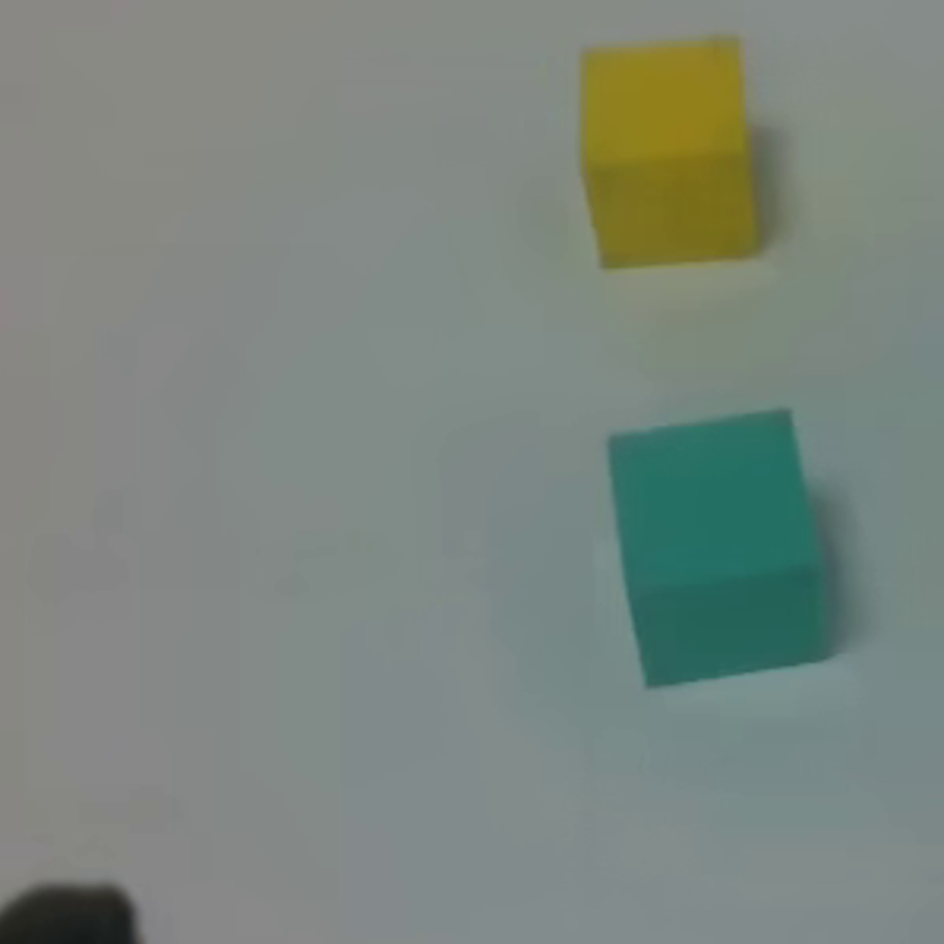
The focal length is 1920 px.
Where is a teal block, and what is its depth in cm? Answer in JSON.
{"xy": [721, 547], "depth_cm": 38.3}
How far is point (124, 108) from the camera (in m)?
0.530
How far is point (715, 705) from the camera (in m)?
0.403
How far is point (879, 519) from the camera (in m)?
0.432
